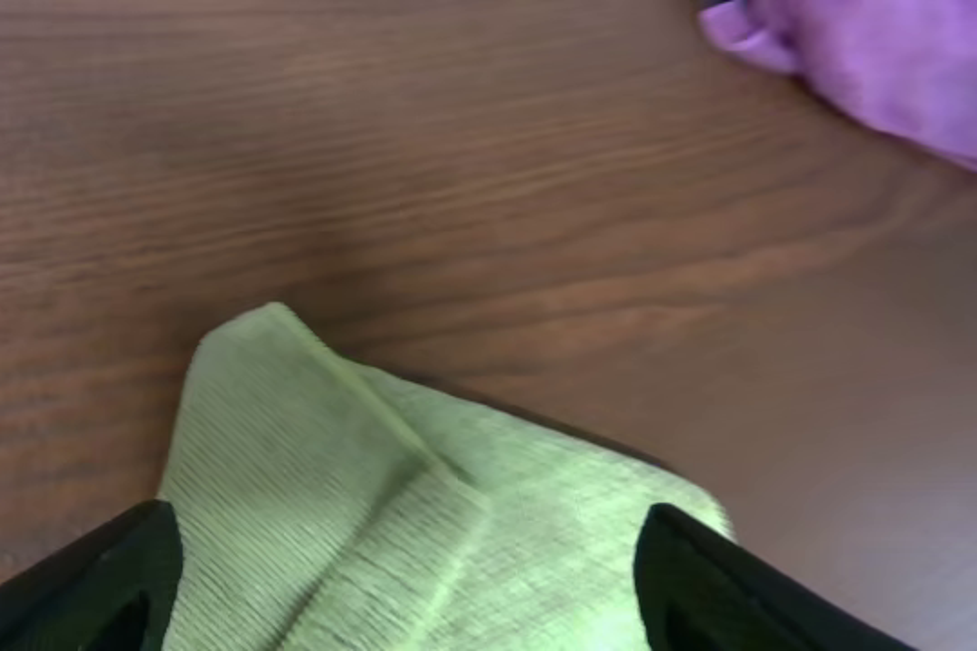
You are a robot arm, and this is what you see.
* **the lime-green cloth located at <402, 523> from gripper fingertips (centimetres):** 8.9
